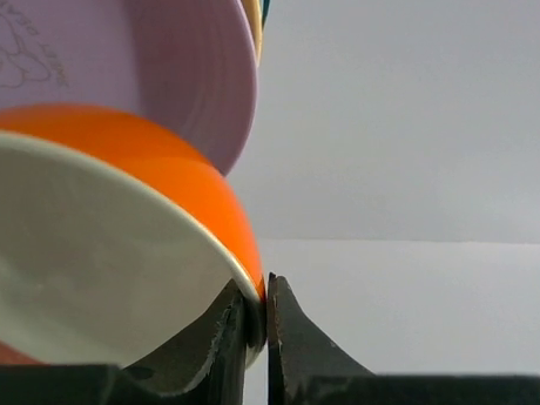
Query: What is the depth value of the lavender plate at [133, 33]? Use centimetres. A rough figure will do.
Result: 18 centimetres
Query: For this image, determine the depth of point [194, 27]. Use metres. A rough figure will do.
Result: 0.17 metres
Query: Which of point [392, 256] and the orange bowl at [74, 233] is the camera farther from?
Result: point [392, 256]
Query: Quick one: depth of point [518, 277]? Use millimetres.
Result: 906 millimetres
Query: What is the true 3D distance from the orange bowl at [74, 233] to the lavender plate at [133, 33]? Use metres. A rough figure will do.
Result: 0.08 metres
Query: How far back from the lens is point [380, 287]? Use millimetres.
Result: 890 millimetres
